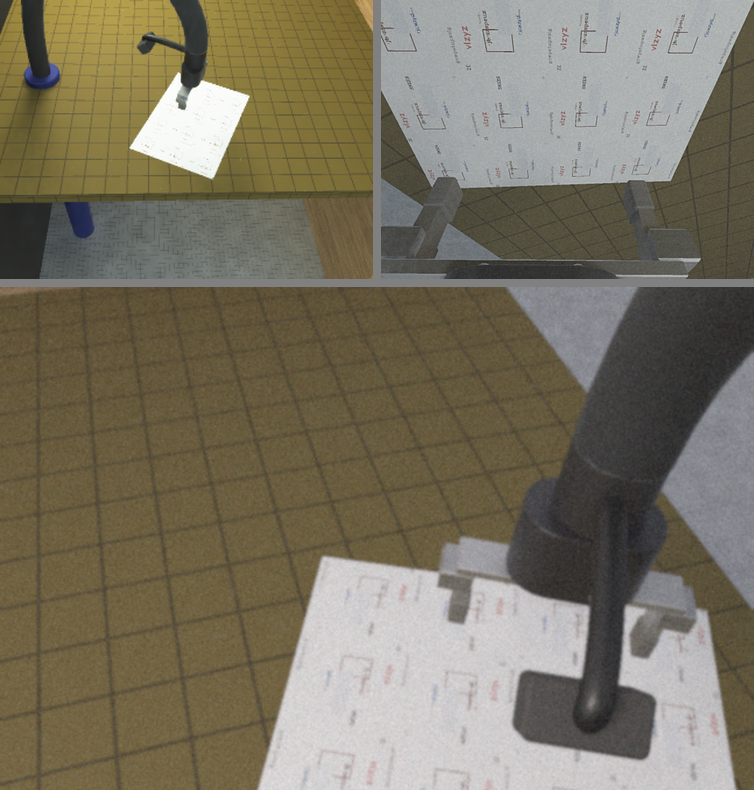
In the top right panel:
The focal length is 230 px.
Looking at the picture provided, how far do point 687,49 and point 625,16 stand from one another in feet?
0.20

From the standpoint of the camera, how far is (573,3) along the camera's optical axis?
16.3cm

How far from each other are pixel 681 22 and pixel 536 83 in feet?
0.41

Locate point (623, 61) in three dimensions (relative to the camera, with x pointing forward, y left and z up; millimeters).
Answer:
(192, -47, 66)

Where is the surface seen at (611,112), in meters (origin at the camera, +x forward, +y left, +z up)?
(0.223, -0.043, 0.027)

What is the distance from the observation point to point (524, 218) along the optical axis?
1.067 feet

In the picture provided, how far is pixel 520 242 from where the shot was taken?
1.200 ft

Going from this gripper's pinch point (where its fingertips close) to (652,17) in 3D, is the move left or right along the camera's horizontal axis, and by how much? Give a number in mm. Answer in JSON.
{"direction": "right", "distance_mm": 79}

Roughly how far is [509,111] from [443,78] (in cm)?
6.0

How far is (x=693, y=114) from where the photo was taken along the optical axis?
0.759 feet

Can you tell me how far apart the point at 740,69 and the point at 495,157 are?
0.830 feet

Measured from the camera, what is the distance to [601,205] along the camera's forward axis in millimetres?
319

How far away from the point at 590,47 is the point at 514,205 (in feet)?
0.73

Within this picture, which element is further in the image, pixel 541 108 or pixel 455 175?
pixel 455 175

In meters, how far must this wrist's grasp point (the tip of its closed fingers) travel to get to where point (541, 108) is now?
0.10

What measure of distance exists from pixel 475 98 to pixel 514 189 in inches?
5.12

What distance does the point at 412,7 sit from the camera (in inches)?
6.23

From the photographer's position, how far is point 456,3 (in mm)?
159

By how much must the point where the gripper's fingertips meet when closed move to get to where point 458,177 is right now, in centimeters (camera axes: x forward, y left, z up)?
(13.3, 11.4, -1.7)

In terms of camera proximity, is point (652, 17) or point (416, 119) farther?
point (416, 119)

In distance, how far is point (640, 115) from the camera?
228 mm

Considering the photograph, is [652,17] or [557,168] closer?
[652,17]

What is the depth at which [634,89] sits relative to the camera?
20.9 cm

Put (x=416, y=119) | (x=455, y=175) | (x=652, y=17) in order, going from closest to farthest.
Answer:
(x=652, y=17) < (x=416, y=119) < (x=455, y=175)

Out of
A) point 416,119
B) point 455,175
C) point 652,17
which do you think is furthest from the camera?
point 455,175

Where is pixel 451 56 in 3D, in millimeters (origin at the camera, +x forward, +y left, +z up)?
(180, 92, 66)
